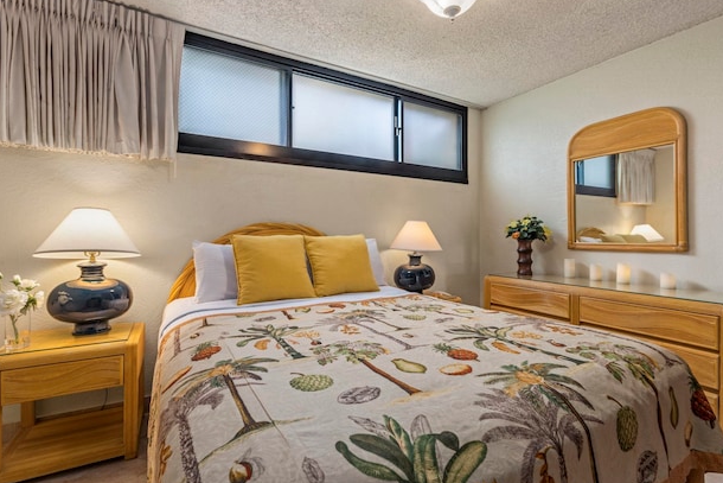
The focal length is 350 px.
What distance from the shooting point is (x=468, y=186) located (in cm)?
382

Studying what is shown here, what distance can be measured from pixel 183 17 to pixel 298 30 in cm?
72

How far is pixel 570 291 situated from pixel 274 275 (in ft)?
6.86

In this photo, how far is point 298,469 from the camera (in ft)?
1.96

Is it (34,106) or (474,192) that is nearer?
(34,106)

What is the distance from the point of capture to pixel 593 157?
9.51ft

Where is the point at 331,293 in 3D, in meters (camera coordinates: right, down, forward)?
(-0.19, 0.33, 2.27)

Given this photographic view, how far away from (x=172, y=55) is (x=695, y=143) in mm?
3473

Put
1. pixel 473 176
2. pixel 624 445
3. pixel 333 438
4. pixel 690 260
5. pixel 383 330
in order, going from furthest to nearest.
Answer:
pixel 473 176 → pixel 690 260 → pixel 383 330 → pixel 624 445 → pixel 333 438

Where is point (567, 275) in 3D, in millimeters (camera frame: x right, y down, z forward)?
(1702, 283, 2965)

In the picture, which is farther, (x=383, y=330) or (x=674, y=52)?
(x=674, y=52)

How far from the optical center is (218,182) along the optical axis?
8.08 ft

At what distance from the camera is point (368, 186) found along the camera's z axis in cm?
312

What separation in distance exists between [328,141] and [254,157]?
0.67m

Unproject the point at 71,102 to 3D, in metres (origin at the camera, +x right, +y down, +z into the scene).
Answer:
(-1.65, -0.79, 1.98)

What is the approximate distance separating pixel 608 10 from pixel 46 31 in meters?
3.26

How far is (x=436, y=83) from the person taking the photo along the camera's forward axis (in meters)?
3.19

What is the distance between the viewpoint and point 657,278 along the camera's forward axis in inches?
101

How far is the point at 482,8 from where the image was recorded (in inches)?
83.9

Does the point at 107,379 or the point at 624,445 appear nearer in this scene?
the point at 624,445

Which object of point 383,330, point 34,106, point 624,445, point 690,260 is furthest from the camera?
point 690,260

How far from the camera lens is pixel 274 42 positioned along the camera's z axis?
2.50m

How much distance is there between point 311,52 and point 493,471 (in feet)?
9.10
